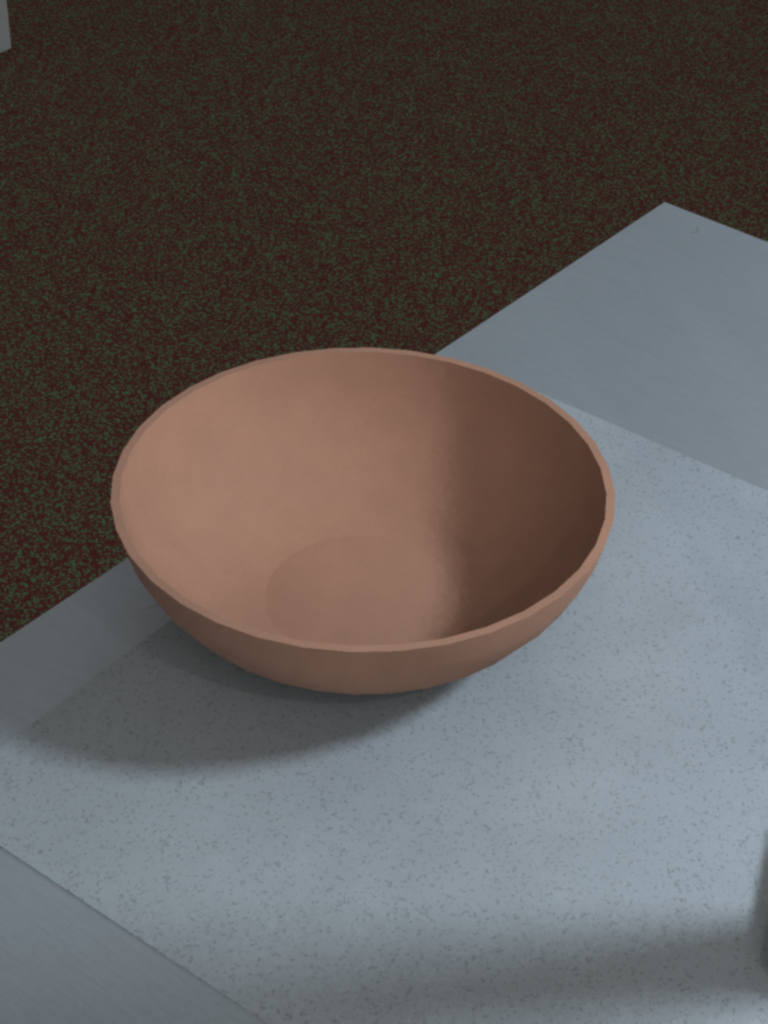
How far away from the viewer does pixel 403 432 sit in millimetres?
762

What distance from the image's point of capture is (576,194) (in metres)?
2.26

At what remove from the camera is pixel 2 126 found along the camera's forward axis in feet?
7.76

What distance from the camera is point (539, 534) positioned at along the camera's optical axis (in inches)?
28.53

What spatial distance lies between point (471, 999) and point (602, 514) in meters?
0.18

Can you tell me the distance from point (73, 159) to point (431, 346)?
555 millimetres

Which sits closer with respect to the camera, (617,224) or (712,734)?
(712,734)

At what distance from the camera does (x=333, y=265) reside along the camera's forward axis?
83.73 inches

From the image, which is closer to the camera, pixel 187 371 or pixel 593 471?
pixel 593 471

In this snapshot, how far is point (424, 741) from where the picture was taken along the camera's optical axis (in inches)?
26.31

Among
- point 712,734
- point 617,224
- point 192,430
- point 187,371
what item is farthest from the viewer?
point 617,224

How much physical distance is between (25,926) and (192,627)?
0.11 m

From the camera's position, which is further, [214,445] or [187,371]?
[187,371]

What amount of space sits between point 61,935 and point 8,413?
1.34 m

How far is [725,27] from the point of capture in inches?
103.34

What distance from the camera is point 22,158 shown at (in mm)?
2302

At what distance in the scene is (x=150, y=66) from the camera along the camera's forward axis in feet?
8.20

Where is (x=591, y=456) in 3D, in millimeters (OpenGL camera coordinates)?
(73, 20, -708)

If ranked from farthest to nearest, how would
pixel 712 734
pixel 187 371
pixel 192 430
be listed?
pixel 187 371 → pixel 192 430 → pixel 712 734

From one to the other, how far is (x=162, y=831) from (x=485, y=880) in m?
0.10

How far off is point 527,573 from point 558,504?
2.8 cm

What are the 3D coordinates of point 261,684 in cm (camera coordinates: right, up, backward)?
(-4.2, -5.9, -68.9)

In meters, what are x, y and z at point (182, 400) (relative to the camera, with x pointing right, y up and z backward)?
(-0.073, 0.041, -0.729)
